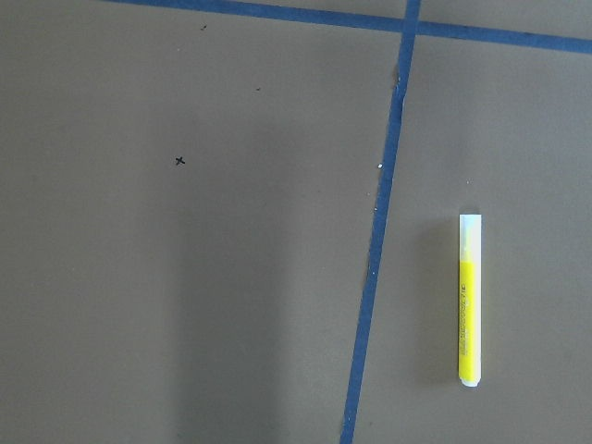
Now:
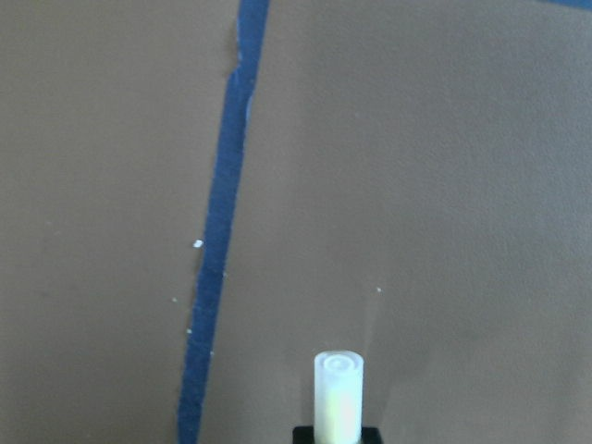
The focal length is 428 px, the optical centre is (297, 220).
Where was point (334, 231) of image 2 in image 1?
[445, 156]
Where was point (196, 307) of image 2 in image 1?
[379, 197]
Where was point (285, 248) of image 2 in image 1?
[421, 165]
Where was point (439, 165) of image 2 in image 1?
[493, 122]
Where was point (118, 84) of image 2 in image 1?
[343, 94]
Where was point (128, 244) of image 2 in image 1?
[346, 168]
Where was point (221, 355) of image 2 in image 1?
[391, 220]
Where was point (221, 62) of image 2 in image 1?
[390, 82]
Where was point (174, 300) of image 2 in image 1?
[368, 194]
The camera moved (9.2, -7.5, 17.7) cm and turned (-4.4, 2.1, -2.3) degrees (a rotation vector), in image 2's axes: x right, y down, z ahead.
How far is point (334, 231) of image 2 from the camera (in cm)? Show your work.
Match in image 1: (445, 156)
Lens distortion: small
With the camera's turn undone = (445, 156) rotated by (4.4, -2.1, 2.3) degrees = (433, 129)
Shift in y = 129 - 231 = -102 px
Pixels from centre = 129 - 220 = -91 px
Depth = (focal length * move down - pixels from centre * move ahead) / shift = (428 * (-7.5) - (-91) * 17.7) / (-102) = (-3210 - (-1610.7)) / (-102) = -1599.3 / (-102) = 15.7 cm
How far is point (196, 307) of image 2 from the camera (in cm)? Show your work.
Match in image 1: (379, 197)
Lens distortion: small
With the camera's turn undone = (379, 197) rotated by (4.4, -2.1, 2.3) degrees = (365, 167)
Shift in x = 365 - 196 = 169 px
Pixels from centre = 365 - 297 = 68 px
Depth = (focal length * move right - pixels from centre * move ahead) / shift = (428 * 9.2 - 68 * 17.7) / 169 = (3937.6 - 1203.6) / 169 = 2734 / 169 = 16.2 cm
